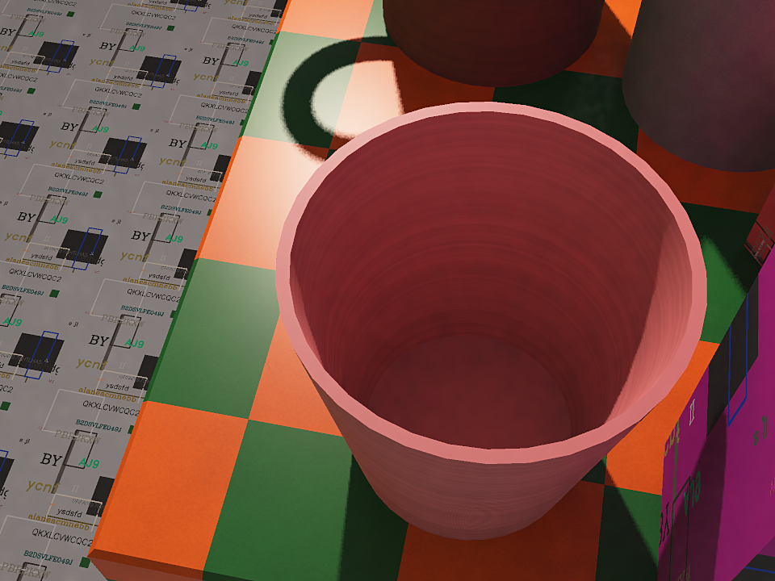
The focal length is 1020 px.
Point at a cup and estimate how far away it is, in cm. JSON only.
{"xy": [488, 307], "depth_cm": 29.3}
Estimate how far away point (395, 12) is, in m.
0.360
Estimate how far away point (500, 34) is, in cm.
34.0
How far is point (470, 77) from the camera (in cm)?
35.9
